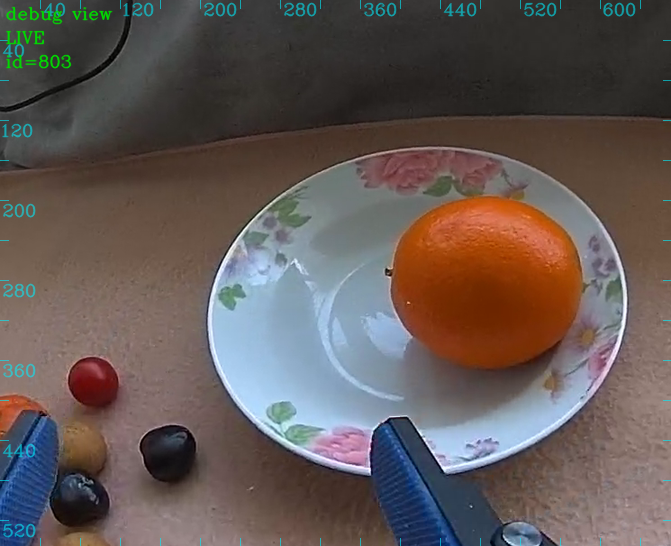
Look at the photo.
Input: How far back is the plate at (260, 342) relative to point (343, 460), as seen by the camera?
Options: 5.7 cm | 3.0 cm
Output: 5.7 cm
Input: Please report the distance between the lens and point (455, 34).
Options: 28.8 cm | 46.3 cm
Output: 28.8 cm
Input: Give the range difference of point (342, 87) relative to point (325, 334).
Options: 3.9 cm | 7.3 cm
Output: 7.3 cm
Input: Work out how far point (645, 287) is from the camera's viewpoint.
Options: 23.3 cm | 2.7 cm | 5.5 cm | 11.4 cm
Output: 23.3 cm
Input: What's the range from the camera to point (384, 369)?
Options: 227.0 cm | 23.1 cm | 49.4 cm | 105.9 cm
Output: 23.1 cm
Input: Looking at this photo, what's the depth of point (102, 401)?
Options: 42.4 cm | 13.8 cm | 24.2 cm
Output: 24.2 cm
